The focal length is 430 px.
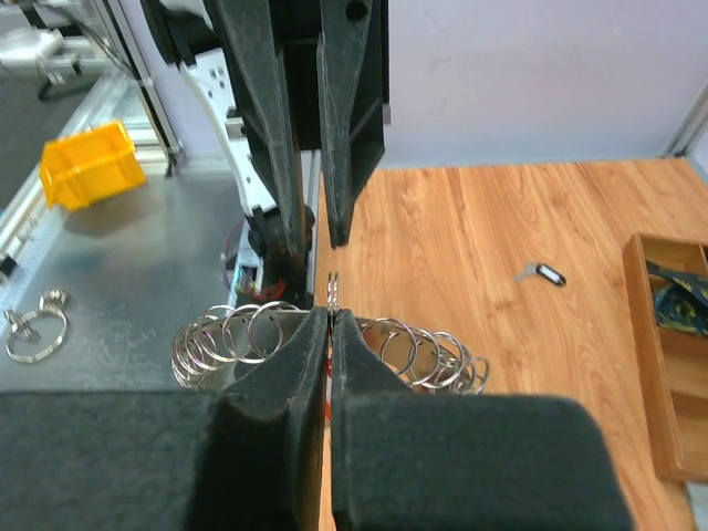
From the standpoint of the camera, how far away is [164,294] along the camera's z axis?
0.667m

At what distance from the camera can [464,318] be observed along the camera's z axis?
2.048ft

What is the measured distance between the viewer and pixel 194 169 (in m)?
0.863

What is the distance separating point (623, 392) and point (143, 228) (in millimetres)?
783

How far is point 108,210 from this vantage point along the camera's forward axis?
795 millimetres

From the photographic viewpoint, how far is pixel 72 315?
0.649 metres

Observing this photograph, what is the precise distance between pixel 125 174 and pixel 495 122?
71.0cm

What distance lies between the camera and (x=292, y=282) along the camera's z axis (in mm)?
662

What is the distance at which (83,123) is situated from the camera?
98.6 centimetres

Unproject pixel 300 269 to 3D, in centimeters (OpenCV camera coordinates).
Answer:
(-7.7, 1.0, 66.4)

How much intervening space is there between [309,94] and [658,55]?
824 millimetres

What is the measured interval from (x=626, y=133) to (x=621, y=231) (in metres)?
0.265

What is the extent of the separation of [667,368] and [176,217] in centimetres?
79.4

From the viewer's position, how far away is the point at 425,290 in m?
0.657

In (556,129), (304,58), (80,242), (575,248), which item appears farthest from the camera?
(556,129)

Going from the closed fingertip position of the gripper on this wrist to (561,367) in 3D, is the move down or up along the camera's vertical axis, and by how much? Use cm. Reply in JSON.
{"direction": "down", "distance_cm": 12.0}

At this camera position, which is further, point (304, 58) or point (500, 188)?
point (500, 188)

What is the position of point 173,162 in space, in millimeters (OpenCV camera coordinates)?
(-357, -202, 862)

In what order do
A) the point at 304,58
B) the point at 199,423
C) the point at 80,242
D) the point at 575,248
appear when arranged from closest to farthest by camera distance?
the point at 199,423 < the point at 304,58 < the point at 575,248 < the point at 80,242

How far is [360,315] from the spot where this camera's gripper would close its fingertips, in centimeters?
48.7

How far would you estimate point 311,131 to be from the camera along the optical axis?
0.199m

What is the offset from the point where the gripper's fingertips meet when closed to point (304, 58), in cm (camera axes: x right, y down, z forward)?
(-1.2, -10.3, 2.6)

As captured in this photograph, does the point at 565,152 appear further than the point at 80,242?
Yes

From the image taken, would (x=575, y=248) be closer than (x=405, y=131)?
Yes

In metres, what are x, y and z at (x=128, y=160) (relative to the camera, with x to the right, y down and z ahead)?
(-0.407, -0.187, 0.784)

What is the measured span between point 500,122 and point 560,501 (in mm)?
898

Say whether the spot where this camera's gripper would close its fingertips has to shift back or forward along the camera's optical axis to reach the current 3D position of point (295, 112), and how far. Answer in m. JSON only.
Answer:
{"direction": "forward", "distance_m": 0.043}
